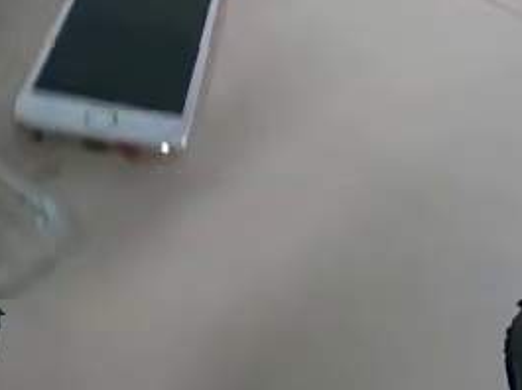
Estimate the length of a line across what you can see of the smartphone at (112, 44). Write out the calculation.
Physical size ~ 5.3 cm
Endpoints: (53, 31), (204, 64)
Size in the image = sqrt((204 - 53)**2 + (64 - 31)**2) = 155 px
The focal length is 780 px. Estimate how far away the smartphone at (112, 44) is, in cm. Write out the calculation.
Distance = focal length * physical size / size in the image = 780 * 5.3 / 155 = 26.7 cm
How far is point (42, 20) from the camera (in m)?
0.27
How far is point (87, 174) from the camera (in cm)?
22.8
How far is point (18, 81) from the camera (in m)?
0.25
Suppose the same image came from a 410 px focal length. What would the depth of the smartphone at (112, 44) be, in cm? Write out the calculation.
Distance = focal length * physical size / size in the image = 410 * 5.3 / 155 = 14.0 cm
